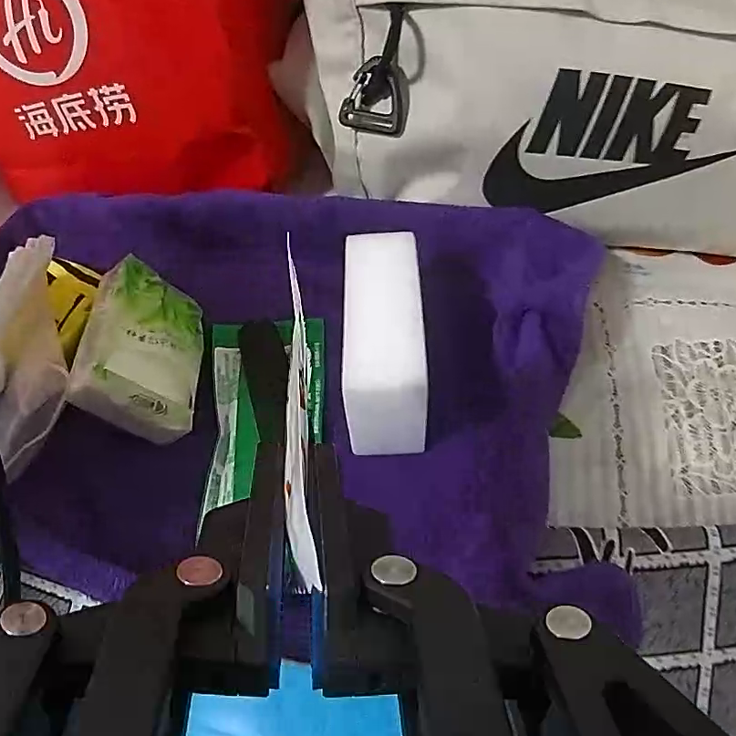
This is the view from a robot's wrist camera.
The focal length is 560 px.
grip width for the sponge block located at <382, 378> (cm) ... 2.9
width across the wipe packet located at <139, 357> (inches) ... 2.2
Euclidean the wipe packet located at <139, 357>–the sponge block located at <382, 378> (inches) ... 4.1
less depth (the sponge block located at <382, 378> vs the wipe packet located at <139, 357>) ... sponge block
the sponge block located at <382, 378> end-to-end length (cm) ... 9.1
